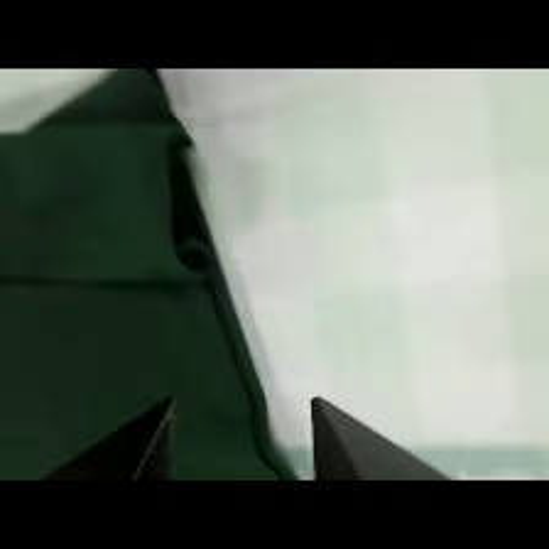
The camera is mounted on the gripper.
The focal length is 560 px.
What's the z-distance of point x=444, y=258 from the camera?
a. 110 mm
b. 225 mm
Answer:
b
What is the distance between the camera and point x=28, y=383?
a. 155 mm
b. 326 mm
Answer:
b
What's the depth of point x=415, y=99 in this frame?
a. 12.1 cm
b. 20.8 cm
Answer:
b
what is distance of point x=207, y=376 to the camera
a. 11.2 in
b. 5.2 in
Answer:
a
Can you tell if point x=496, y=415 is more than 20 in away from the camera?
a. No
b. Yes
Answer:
a
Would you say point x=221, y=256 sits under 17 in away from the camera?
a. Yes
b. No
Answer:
a
